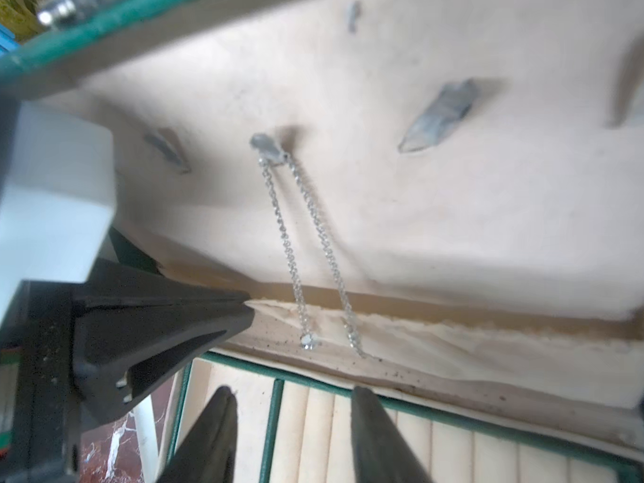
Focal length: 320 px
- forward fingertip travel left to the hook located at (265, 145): 2.8cm
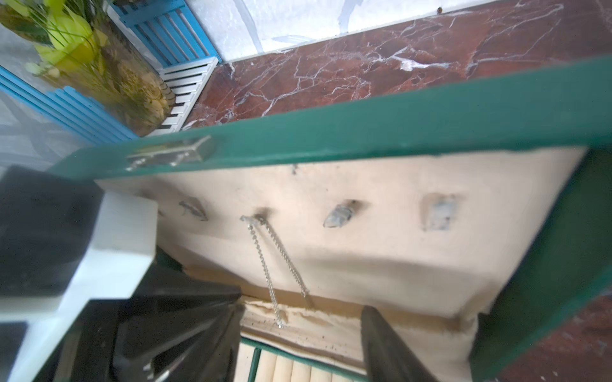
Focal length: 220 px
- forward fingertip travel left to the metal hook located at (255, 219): 3.0cm
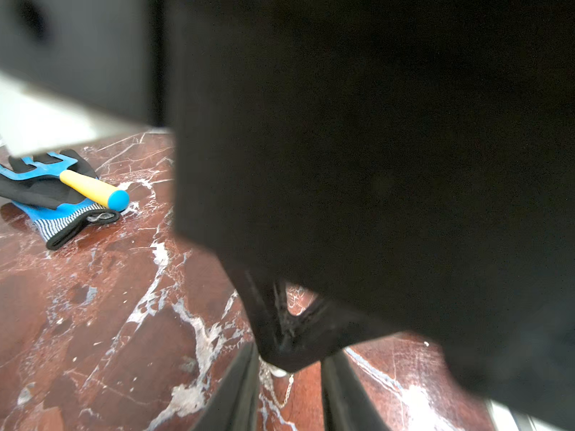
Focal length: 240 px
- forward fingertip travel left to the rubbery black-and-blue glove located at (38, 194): 21.4cm
